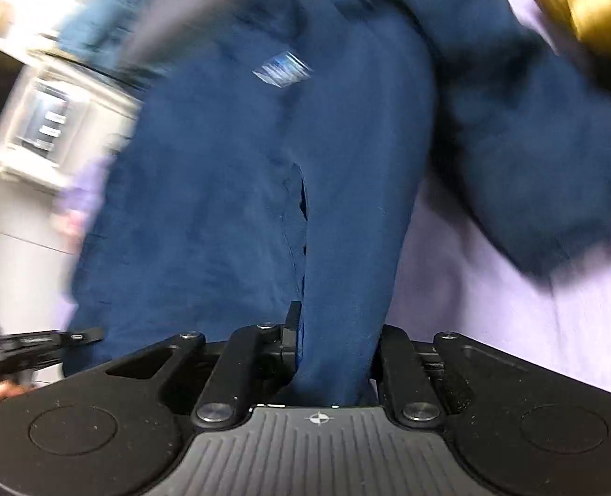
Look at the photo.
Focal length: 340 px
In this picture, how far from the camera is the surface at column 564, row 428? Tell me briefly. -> The camera is 4.5cm from the surface at column 564, row 428.
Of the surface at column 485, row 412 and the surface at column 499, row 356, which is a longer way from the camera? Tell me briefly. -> The surface at column 499, row 356, it's more distant.
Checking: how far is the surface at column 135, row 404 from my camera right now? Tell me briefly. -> Roughly 5.8cm.
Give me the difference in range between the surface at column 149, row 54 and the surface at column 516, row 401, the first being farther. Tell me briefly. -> The surface at column 149, row 54 is farther by 90.5cm.
